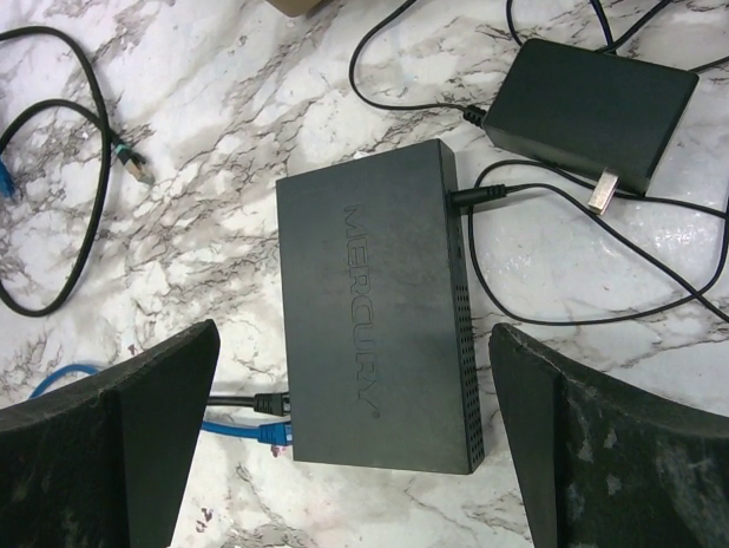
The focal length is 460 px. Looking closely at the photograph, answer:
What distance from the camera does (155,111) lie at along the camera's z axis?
36.2 centimetres

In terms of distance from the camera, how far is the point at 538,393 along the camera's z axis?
106 mm

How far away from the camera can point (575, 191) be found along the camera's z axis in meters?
0.21

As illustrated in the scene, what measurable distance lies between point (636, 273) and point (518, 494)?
117mm

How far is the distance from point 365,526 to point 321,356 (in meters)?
0.10

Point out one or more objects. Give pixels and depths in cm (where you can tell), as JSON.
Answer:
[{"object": "black cable", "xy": [244, 400]}, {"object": "adapter", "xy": [585, 106], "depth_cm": 18.7}, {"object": "blue cable", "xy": [231, 428]}]

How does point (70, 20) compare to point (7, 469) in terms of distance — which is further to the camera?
point (70, 20)

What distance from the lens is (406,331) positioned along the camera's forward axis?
225 mm

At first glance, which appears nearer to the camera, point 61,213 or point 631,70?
point 631,70

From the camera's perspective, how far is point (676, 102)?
172 millimetres

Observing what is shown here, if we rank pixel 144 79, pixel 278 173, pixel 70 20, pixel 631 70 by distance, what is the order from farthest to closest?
pixel 70 20 → pixel 144 79 → pixel 278 173 → pixel 631 70

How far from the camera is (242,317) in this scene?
0.31 meters

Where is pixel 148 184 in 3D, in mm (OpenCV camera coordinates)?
(-169, -70, 362)

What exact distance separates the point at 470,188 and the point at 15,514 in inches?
8.03

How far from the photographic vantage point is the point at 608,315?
20.6 cm

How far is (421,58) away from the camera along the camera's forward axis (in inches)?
10.09

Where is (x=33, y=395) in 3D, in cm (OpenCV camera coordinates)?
(-29.7, 10.8, 41.3)

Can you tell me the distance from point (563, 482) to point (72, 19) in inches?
20.89
